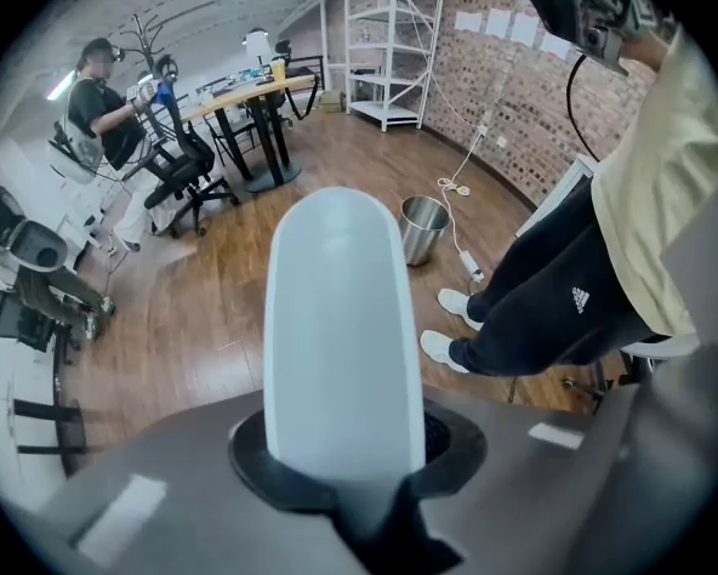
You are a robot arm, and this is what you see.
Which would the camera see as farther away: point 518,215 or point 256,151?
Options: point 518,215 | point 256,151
point 256,151
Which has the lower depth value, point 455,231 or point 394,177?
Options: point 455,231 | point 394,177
point 455,231
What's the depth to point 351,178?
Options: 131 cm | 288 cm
131 cm
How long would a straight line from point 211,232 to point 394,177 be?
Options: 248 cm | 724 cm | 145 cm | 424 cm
145 cm
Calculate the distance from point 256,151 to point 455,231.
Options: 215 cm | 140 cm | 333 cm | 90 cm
215 cm
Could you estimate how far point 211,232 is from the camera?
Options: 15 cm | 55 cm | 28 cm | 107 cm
107 cm
